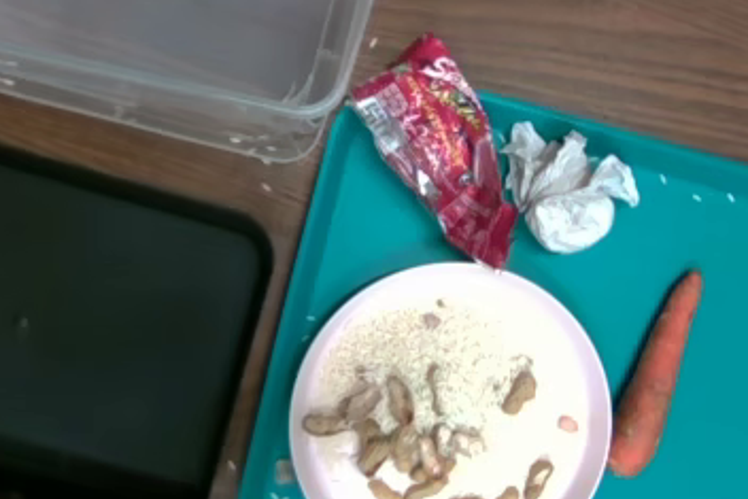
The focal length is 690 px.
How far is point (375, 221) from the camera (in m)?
0.409
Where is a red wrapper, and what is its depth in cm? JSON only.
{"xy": [419, 111], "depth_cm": 38.5}
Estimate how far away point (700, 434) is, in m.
0.426
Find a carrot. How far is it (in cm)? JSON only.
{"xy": [647, 400], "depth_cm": 39.9}
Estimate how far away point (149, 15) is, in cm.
39.8
